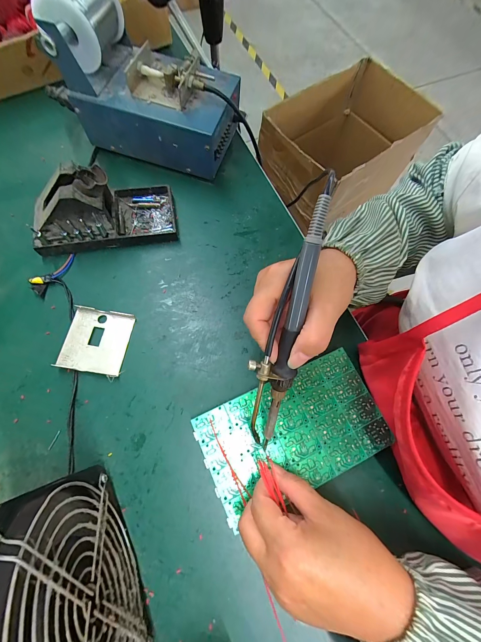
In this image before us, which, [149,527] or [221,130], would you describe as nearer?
[149,527]

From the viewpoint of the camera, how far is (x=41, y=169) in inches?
14.87

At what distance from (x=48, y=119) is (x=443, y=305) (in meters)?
0.572

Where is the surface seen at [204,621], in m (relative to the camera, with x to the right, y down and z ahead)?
(-0.030, 0.251, 0.225)

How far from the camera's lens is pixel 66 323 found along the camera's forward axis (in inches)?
11.69

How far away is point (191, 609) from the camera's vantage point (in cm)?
22.7

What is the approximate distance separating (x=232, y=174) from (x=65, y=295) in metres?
0.275

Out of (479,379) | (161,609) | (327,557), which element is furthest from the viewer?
(161,609)

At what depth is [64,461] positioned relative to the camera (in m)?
0.255

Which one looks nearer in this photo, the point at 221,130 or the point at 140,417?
the point at 140,417

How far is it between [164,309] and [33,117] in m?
0.391

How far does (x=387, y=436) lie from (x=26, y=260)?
446 millimetres

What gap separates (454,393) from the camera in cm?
21.8

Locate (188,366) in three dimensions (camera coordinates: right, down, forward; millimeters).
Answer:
(-57, 50, 292)

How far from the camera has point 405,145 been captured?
0.705m

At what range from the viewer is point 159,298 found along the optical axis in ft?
1.037

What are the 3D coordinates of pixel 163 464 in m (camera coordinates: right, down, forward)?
(-0.075, 0.139, 0.260)

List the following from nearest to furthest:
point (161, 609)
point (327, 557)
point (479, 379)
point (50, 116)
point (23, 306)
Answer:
point (327, 557), point (479, 379), point (161, 609), point (23, 306), point (50, 116)

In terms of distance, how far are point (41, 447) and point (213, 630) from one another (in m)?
0.220

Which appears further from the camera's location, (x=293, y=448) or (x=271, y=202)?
(x=271, y=202)

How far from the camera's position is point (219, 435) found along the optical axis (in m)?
0.258

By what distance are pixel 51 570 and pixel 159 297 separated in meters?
0.236

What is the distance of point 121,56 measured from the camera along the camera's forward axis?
1.174ft
